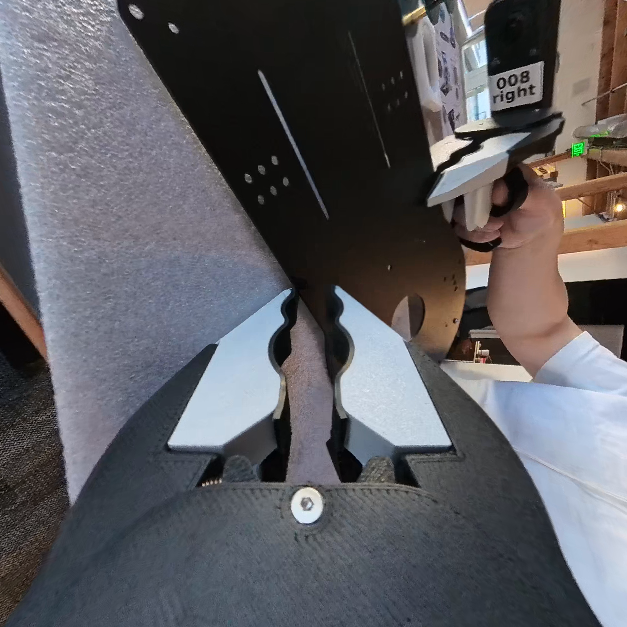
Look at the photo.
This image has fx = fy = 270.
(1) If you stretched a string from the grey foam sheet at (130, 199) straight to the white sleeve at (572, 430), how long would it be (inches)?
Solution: About 16.9 inches.
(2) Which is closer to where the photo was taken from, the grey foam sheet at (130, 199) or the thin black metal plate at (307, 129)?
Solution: The grey foam sheet.
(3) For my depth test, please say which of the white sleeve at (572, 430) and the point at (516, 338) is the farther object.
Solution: The point at (516, 338).
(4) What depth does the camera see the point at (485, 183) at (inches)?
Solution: About 7.6 inches.
